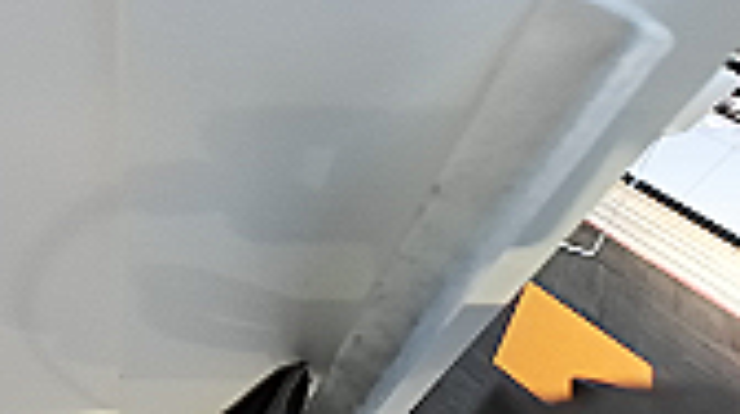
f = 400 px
Between point column 658, row 257 and point column 574, row 354, the lens is nearest to point column 574, row 354.
Relative to point column 579, row 297, point column 689, row 301 is further back by 0.4 m.
The distance between the lens and point column 627, row 231 is 2.8 m.
